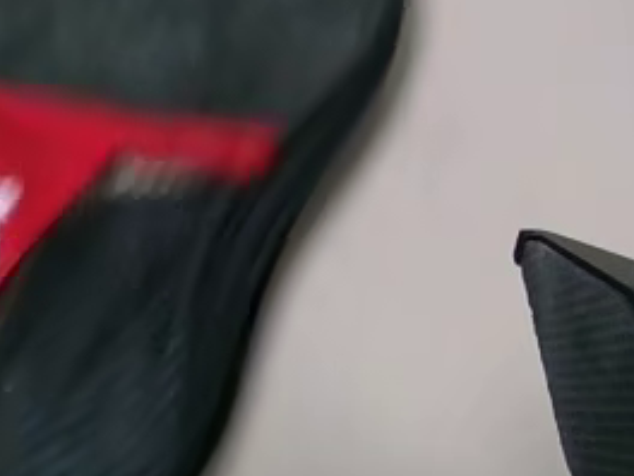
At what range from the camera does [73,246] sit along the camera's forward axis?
24.4 centimetres

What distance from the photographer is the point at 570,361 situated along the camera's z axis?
4.85 inches

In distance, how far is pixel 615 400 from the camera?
0.361 ft

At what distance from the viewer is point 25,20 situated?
262 millimetres

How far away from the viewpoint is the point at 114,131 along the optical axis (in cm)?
25.4
